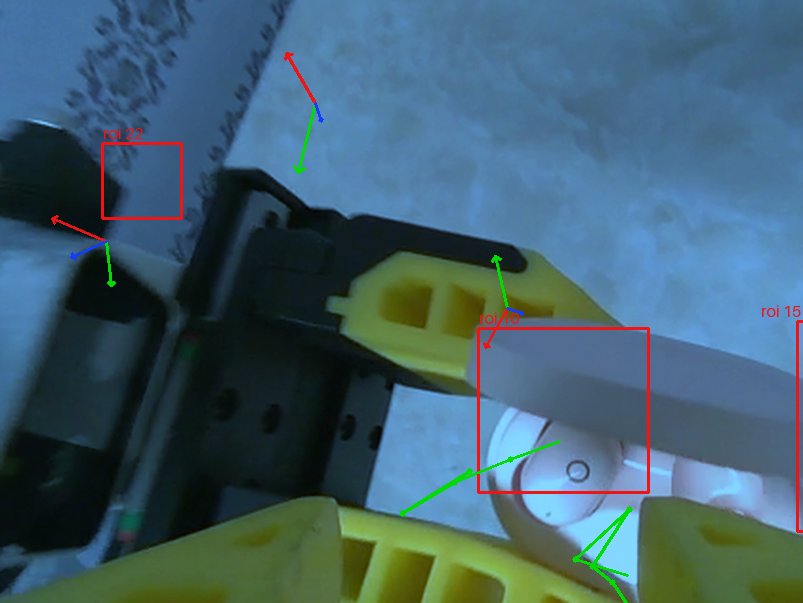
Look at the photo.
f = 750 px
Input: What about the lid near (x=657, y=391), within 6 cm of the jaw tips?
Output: yes
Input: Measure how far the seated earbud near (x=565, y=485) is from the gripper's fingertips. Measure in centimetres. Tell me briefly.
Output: Approximately 4.0 cm.
